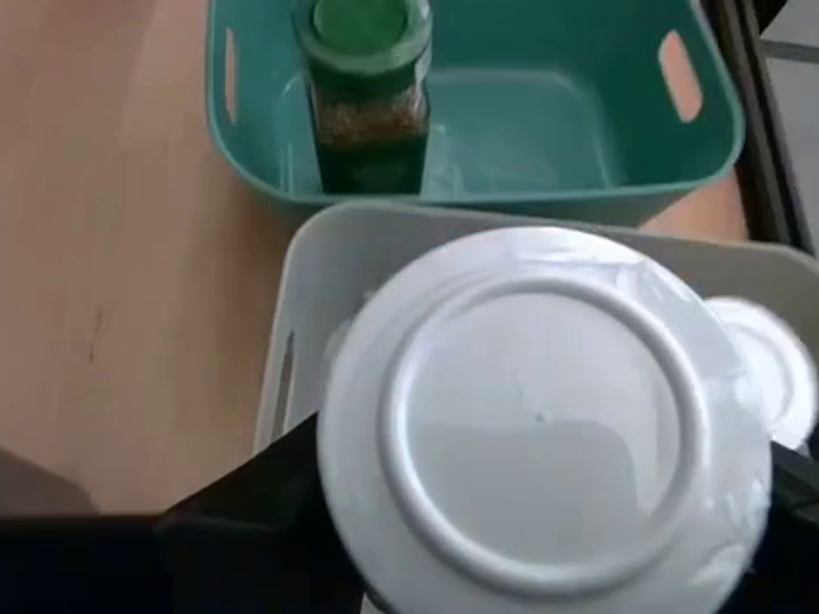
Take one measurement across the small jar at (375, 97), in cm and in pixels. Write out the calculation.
Real size ≈ 4.0 cm
Edge pixels: (309, 97), (427, 97)
Size in the image = 427 − 309 = 118 px
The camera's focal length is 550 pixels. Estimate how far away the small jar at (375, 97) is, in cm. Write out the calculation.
Distance = focal length × real size / size in the image = 550 × 4.0 / 118 = 18.6 cm
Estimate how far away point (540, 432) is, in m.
0.051
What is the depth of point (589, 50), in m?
0.305
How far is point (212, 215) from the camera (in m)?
0.264
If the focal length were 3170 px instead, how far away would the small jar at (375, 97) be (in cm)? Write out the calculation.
Distance = focal length × real size / size in the image = 3170 × 4.0 / 118 = 107.5 cm
